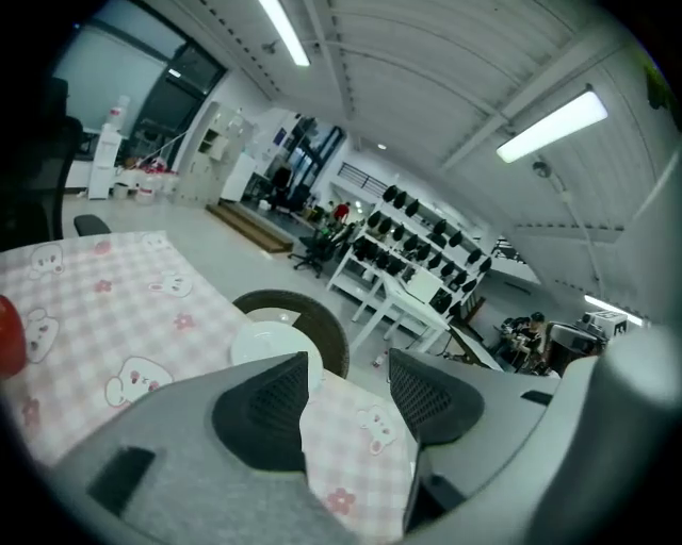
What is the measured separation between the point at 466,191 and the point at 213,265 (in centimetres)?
399.4

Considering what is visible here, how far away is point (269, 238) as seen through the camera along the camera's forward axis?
102.40 inches

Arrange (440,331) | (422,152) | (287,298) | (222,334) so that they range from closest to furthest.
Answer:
(222,334) → (287,298) → (440,331) → (422,152)

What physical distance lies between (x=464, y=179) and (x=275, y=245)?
356.1 centimetres

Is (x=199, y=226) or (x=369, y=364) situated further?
(x=199, y=226)

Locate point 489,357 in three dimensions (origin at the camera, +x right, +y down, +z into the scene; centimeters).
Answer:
(184.1, 108.7, 154.5)

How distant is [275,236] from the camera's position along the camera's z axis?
2675 mm

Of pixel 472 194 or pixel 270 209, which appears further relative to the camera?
pixel 270 209

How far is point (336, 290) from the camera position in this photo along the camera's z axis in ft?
8.618

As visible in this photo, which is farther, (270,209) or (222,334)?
(270,209)

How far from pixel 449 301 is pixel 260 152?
16.967 ft

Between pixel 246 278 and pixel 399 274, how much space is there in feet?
6.325

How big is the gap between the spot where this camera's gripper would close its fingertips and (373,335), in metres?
2.048

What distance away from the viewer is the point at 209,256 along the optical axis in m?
1.489

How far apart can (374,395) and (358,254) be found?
2.137 metres

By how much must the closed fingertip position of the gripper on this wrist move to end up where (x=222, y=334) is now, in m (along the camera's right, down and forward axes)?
(-0.211, 0.047, 0.106)

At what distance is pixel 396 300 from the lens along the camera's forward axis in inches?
45.39

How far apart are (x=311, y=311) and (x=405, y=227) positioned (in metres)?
1.960

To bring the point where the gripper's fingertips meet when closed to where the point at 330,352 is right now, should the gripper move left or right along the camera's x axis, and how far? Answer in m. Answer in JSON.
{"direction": "left", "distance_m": 0.061}

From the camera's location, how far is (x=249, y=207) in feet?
11.087

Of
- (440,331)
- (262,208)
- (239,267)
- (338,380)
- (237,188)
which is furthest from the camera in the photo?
(262,208)

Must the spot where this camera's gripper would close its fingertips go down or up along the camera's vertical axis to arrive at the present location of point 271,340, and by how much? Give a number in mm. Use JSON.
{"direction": "down", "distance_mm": 69}

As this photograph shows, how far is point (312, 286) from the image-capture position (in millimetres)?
2295

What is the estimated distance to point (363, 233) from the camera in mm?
2221

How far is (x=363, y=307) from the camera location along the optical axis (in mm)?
1988

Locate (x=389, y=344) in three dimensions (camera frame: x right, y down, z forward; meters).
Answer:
(0.559, 0.942, 2.006)

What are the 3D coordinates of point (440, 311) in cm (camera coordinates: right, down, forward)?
(151.1, 61.6, 237.5)
